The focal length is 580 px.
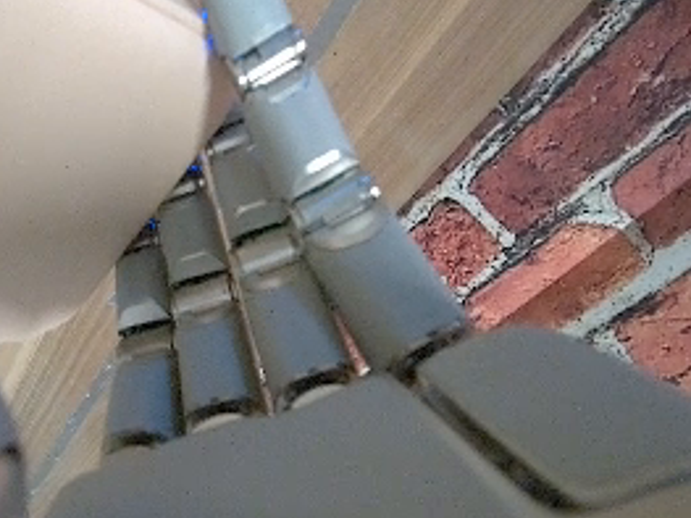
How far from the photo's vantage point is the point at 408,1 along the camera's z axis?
0.695ft

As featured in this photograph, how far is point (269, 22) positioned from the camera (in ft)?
0.342

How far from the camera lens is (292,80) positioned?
0.352 feet

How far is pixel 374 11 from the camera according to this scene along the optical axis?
201 millimetres

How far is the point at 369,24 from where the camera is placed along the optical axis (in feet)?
0.671
